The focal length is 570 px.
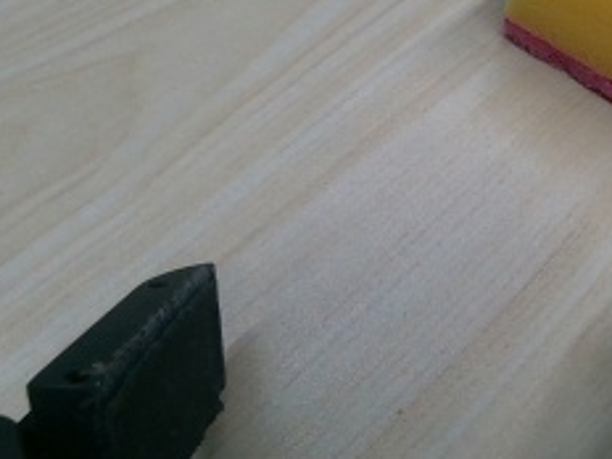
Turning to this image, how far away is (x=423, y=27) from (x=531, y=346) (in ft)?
0.294

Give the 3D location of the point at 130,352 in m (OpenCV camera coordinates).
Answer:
(-0.020, 0.014, 0.069)

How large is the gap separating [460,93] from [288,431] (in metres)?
0.087

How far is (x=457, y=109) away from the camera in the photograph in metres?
0.134

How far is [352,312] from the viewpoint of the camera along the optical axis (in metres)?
0.111

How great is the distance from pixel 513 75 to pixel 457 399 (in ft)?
0.272

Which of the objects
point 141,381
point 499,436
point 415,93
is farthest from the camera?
point 415,93

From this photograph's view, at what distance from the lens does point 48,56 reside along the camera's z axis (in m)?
0.158

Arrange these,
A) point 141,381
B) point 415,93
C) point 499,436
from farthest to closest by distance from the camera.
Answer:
point 415,93, point 499,436, point 141,381

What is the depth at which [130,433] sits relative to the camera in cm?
6.7

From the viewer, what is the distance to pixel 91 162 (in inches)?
5.44

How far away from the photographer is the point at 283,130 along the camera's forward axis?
13.7 centimetres

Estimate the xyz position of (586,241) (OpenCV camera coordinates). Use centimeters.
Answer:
(5.9, 0.2, 11.2)

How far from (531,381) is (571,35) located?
0.266 feet

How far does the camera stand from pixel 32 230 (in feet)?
0.427

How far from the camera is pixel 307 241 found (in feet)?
0.395

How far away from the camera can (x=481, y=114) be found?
0.435ft

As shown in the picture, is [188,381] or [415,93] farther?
[415,93]

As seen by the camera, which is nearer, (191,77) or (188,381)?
(188,381)

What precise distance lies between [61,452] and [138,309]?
2.0 cm

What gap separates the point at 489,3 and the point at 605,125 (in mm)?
49

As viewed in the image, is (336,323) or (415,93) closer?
(336,323)

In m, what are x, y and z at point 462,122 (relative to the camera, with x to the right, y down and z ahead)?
(0.037, -0.025, 0.132)
